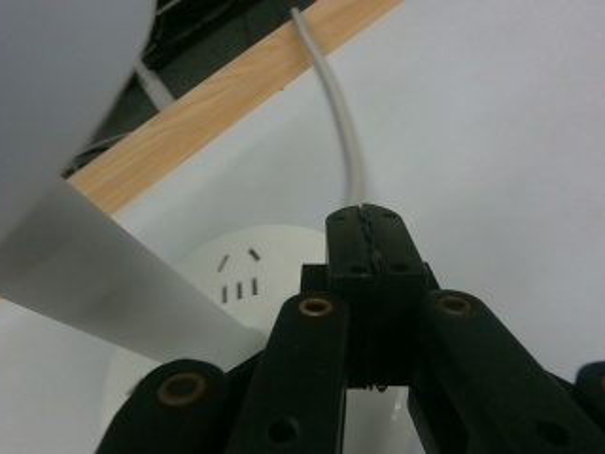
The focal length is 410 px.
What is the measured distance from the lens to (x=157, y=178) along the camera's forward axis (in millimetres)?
263

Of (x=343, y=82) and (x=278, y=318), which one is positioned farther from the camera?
(x=343, y=82)

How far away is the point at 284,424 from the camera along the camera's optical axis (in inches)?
1.97

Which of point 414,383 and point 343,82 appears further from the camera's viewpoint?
point 343,82

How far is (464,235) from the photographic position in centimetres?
17.5

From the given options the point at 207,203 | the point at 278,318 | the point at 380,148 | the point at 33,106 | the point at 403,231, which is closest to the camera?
the point at 33,106

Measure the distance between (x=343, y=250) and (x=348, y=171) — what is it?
13.3 centimetres

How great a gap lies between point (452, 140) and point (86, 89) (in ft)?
0.628

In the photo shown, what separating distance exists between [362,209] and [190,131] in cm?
23.3

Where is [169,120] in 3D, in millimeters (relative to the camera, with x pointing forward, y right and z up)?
(327, -104, 84)

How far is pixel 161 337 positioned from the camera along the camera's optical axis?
4.01 inches

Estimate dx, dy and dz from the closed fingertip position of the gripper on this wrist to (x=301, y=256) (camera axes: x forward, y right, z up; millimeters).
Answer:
(47, -15, -4)

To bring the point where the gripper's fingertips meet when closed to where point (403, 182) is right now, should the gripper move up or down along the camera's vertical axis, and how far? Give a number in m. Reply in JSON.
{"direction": "up", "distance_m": 0.029}

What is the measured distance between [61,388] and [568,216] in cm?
24.5

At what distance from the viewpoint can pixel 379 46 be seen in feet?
0.854

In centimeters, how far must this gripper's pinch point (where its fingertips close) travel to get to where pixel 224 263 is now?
7.4

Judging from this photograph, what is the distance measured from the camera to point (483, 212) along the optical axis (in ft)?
0.583

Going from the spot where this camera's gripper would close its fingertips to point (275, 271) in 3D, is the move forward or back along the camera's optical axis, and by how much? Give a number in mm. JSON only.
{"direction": "forward", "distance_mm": 47}

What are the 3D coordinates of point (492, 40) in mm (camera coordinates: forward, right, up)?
(231, 110, 108)

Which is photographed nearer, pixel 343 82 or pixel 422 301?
pixel 422 301

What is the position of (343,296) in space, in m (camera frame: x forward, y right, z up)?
(0.078, 0.008, -0.013)

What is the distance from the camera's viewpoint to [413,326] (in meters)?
0.078

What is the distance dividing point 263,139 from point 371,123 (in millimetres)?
65

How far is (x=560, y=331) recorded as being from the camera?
14.3 centimetres

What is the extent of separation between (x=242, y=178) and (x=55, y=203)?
16.7 centimetres

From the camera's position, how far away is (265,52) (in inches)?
13.13

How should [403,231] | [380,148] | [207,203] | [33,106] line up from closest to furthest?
[33,106] < [403,231] < [380,148] < [207,203]
